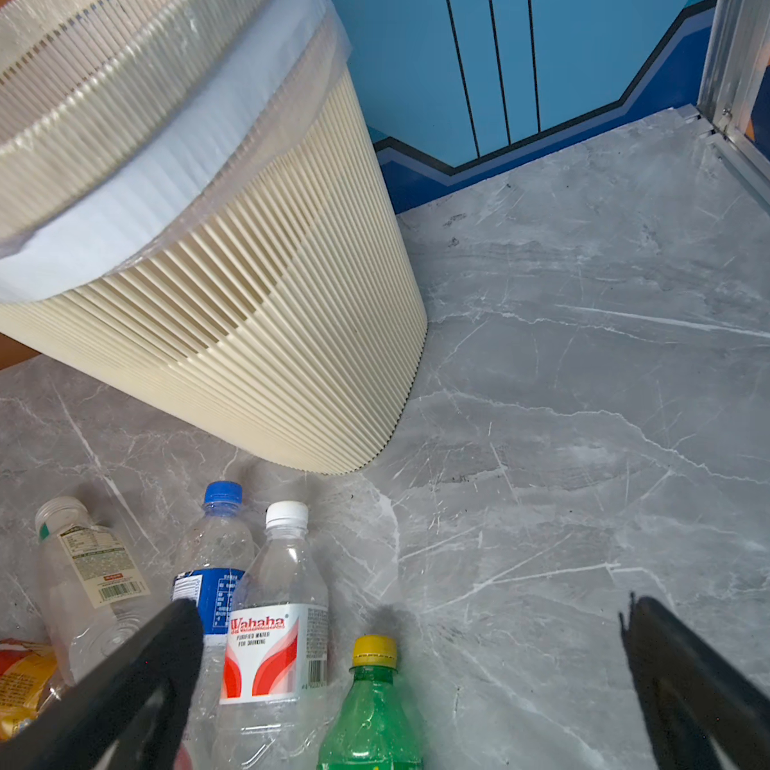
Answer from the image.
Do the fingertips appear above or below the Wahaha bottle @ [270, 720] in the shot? above
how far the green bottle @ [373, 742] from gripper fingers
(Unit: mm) 213 millimeters
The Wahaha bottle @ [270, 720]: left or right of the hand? left
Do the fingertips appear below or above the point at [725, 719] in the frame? above
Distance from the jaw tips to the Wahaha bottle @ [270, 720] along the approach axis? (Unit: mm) 83 millimeters
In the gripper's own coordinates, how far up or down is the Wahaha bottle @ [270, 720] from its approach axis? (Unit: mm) down by 203 millimeters
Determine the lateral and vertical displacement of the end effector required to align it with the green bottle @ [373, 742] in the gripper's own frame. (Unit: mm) left by 21 millimeters and down by 200 millimeters
